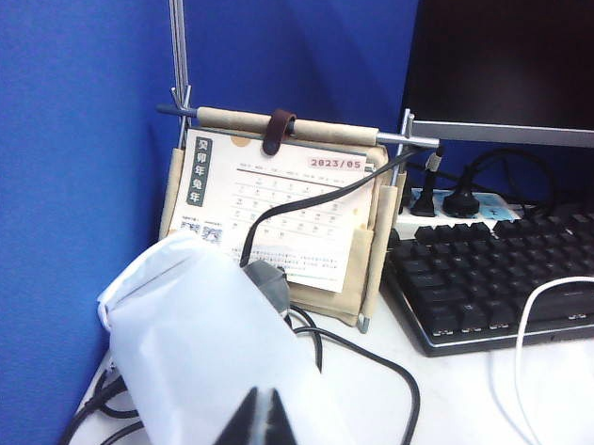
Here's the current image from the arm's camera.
Q1. camera to pixel column 444, row 374 distance pls
A. 312 mm B. 118 mm C. 192 mm
A1. A

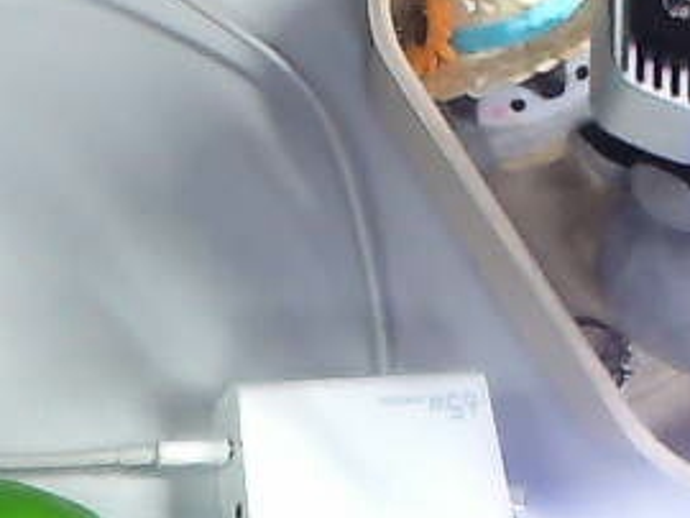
Q2. camera to pixel column 251, row 511 distance pls
A. 142 mm B. 37 mm C. 72 mm D. 278 mm
A2. D

